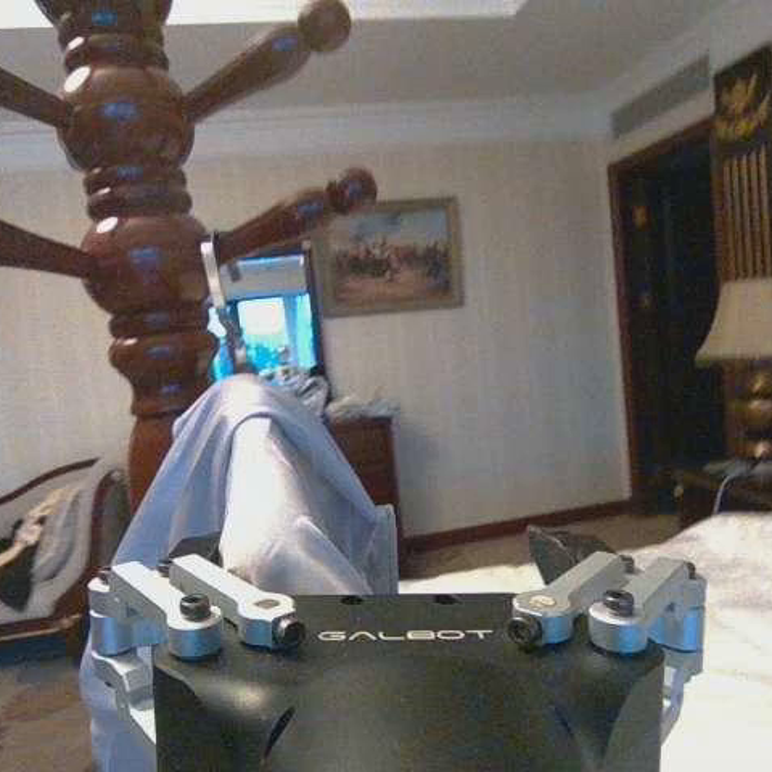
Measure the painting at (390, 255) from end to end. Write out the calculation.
Actual size ≈ 81.3 cm
Endpoints: (317, 262), (458, 250)
Apparent size = √((458 - 317)² + (262 - 250)²) = 142 px
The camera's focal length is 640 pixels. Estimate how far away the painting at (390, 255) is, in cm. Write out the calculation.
Distance from the camera = focal length × actual size / apparent size = 640 × 81.3 / 142 = 366.4 cm
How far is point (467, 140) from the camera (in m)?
3.586
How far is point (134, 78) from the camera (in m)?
0.389
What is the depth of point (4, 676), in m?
2.696
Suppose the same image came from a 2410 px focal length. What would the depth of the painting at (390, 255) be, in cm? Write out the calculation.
Distance from the camera = focal length × actual size / apparent size = 2410 × 81.3 / 142 = 1379.8 cm
